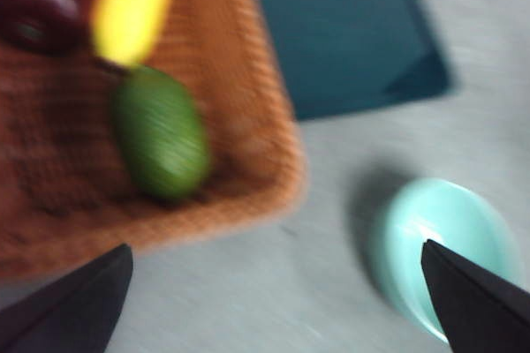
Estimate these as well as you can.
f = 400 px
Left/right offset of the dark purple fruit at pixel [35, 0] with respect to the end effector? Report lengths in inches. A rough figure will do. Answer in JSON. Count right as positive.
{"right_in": -5}
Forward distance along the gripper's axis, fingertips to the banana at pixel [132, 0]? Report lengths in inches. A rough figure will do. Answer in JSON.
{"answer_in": 7}
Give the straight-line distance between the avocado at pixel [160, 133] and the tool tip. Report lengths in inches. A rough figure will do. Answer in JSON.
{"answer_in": 6}
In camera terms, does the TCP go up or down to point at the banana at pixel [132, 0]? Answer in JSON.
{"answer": "up"}
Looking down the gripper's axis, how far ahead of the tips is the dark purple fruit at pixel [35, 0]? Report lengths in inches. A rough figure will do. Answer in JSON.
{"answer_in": 6}
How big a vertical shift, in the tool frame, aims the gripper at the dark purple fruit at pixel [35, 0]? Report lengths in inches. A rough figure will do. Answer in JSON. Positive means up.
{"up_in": 3}
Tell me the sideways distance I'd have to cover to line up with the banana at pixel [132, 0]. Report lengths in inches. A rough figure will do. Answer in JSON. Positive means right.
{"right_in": -4}
